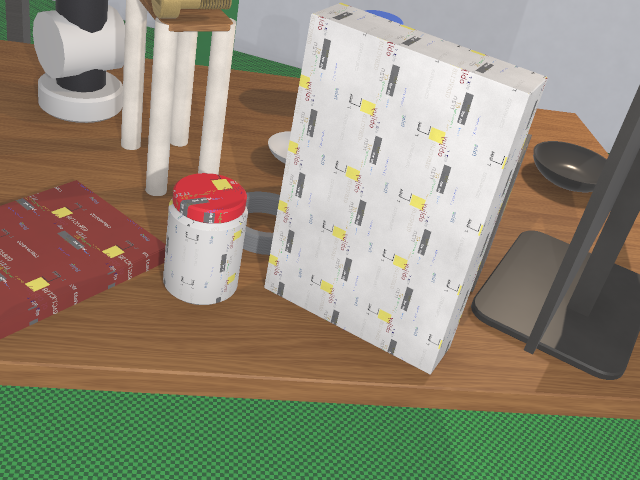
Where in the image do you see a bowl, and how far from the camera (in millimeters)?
(569,165), 1173 millimeters

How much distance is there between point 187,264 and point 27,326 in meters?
0.15

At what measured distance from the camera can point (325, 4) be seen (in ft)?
10.73

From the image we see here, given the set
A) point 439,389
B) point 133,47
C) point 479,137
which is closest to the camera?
point 479,137

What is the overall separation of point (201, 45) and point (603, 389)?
2.60 m

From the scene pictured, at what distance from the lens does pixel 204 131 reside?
90.8cm

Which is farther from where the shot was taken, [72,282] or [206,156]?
[206,156]

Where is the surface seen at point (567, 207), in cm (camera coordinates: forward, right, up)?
(107.7, 34.4, 4.5)

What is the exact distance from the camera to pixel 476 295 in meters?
0.85

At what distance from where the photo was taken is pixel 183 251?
0.73m

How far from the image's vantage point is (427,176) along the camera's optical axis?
0.66m

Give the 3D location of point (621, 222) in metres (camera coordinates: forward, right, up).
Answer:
(0.791, 0.308, 0.018)

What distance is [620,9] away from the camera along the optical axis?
2.98 m

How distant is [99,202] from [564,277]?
51.2 cm

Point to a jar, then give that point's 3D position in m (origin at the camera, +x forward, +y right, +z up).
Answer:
(205,238), at (0.721, -0.106, 0.001)

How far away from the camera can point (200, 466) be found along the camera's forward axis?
161.0 centimetres

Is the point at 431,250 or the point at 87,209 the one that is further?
the point at 87,209

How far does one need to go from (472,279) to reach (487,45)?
2652 mm

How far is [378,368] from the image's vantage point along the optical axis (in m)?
0.74
